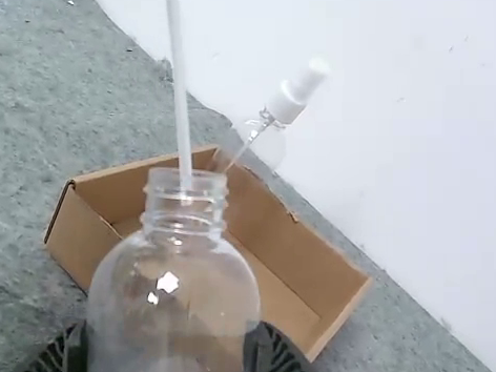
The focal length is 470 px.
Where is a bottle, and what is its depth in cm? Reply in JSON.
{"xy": [176, 304], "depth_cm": 11.4}
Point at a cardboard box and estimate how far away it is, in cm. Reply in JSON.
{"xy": [311, 286], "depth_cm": 36.3}
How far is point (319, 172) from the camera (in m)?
0.49
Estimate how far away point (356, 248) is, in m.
0.48
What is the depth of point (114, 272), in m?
0.12
